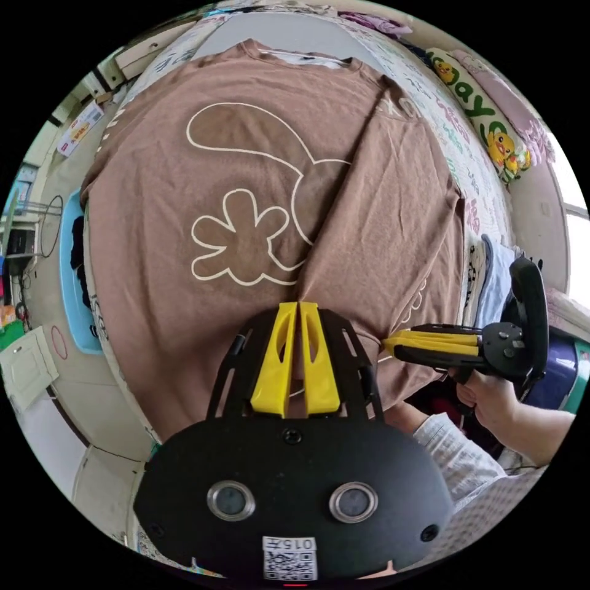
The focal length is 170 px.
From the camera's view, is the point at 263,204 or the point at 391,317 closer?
the point at 263,204

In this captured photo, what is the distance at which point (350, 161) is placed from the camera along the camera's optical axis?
165mm

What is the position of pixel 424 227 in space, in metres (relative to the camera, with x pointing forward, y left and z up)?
(0.193, -0.182, 0.106)

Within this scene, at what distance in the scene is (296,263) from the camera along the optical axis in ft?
0.526

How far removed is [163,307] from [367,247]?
0.729ft

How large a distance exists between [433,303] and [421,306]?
0.038 metres

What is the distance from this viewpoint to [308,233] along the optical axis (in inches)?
6.32

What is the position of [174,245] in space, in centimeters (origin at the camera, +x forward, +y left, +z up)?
(13.5, 11.6, 5.3)

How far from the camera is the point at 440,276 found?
0.220 metres

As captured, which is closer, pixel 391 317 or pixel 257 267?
pixel 257 267

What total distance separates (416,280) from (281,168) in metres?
0.209

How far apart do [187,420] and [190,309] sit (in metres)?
0.156

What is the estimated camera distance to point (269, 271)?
0.518 feet

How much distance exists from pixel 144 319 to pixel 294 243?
184mm

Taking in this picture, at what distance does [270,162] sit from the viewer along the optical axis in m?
0.144

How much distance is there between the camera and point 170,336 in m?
0.154

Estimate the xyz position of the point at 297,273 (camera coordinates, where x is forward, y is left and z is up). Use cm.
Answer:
(16.3, -0.1, 2.6)

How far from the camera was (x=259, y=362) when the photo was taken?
0.078 meters

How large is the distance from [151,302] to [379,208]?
27.1 centimetres

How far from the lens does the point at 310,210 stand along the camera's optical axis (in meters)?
0.159
